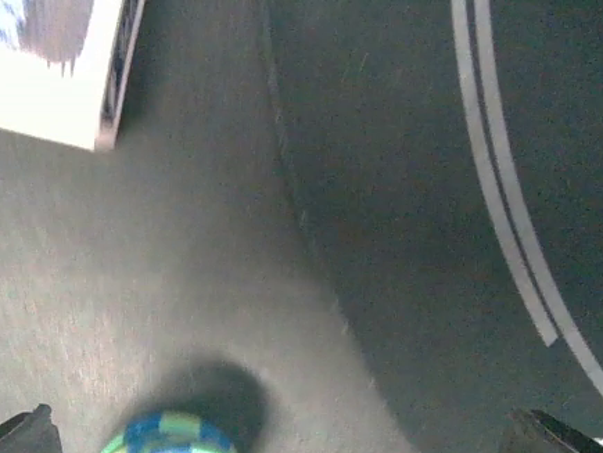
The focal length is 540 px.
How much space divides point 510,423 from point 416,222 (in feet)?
0.181

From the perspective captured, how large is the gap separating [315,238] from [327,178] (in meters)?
0.015

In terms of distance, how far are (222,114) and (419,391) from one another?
87 mm

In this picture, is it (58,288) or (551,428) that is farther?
(58,288)

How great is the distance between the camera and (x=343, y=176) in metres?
0.133

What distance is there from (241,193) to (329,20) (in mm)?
45

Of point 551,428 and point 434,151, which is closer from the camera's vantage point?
point 551,428

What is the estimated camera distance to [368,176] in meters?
0.134

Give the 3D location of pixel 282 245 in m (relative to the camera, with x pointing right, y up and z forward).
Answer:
(-0.005, -0.005, 0.136)

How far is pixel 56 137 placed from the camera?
0.361 ft

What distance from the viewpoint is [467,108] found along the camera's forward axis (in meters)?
0.133

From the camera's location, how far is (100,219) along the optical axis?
0.131 meters

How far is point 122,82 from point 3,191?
1.60 inches

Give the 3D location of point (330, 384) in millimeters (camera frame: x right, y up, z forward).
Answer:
(8, -42, 142)

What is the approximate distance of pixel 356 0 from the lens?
12.8 cm

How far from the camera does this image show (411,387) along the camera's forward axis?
0.142 metres

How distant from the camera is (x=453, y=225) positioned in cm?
13.7

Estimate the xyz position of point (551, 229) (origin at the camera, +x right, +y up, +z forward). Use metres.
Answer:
(0.062, -0.001, 0.139)

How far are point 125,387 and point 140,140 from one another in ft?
0.209

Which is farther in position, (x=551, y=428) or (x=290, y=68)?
(x=290, y=68)

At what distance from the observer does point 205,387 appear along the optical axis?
0.139 metres
